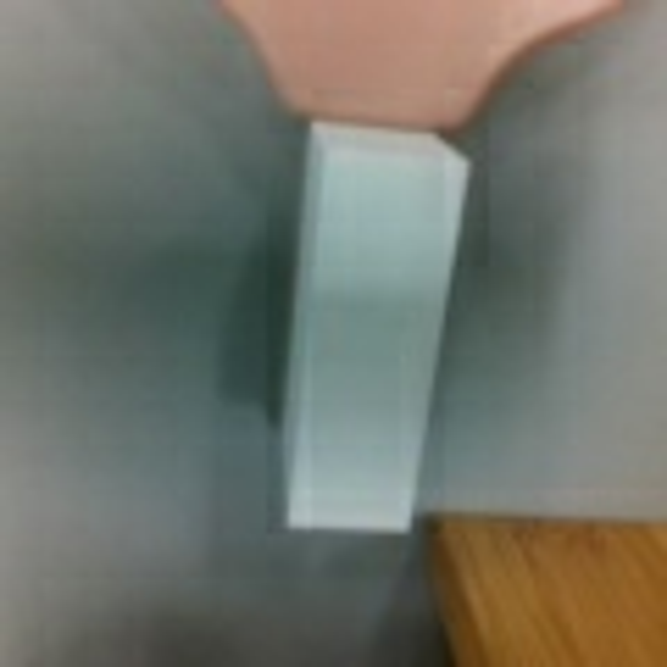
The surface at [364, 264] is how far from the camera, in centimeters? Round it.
12 cm
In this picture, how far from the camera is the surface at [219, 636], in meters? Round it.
0.19 m
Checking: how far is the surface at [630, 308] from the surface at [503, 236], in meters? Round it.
0.03 m
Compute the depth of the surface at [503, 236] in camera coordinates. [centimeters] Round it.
16 cm
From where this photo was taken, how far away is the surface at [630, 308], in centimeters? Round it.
17 cm
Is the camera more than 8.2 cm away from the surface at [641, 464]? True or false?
true
